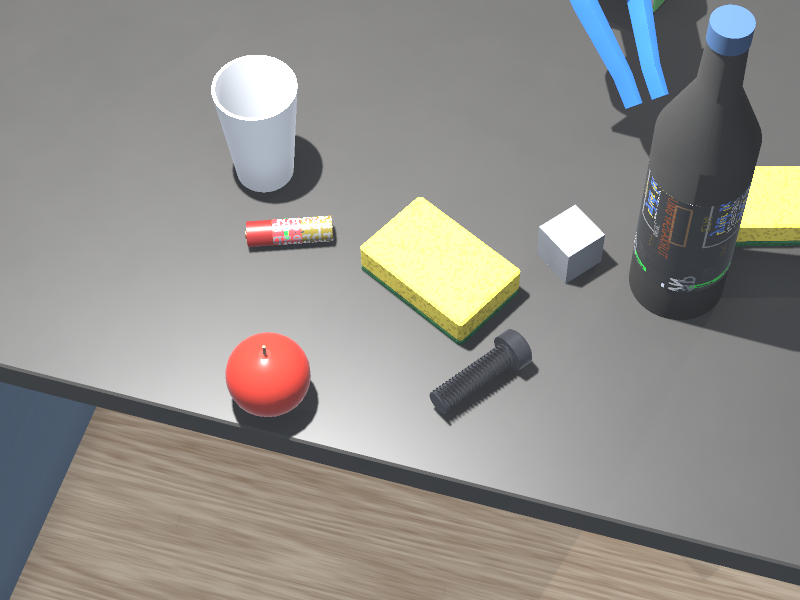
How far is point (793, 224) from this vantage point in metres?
1.336

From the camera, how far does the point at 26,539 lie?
207.1cm

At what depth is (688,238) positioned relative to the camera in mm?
1230

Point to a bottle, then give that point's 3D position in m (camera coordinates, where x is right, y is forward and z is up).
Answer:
(698, 179), at (0.210, 1.172, 0.085)

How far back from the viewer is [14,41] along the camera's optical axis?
1.496 m

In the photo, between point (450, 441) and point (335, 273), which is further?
point (335, 273)

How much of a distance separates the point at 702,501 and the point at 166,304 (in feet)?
1.469

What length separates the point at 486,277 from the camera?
1.308 metres

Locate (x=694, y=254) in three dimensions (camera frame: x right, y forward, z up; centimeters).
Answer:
(22.0, 124.6, 3.4)

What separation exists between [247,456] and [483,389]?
3.040 feet

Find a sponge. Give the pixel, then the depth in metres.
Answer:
(440, 270), 1.313 metres

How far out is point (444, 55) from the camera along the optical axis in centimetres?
147.9

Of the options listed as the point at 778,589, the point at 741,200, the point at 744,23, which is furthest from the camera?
the point at 778,589

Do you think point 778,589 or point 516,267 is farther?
point 778,589

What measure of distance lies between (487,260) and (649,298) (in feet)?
0.429

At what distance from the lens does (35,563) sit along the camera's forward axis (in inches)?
82.19

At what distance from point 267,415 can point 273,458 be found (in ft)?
3.024

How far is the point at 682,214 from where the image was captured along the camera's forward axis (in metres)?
1.209

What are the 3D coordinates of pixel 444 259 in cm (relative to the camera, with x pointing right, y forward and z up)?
(3.5, 131.8, 3.2)
